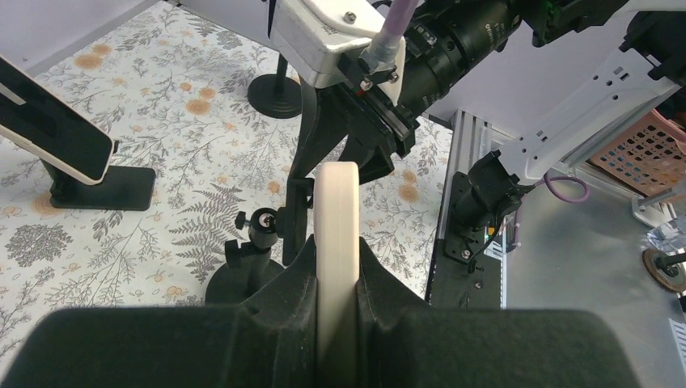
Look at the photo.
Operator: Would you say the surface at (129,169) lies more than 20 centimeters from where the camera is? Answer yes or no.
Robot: Yes
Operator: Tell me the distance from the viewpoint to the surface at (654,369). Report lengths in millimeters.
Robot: 567
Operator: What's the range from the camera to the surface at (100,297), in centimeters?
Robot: 40.4
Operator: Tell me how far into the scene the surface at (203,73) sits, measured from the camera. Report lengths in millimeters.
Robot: 663
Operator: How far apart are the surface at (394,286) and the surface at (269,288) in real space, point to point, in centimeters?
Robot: 3.2
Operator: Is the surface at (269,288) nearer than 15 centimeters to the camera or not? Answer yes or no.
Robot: Yes
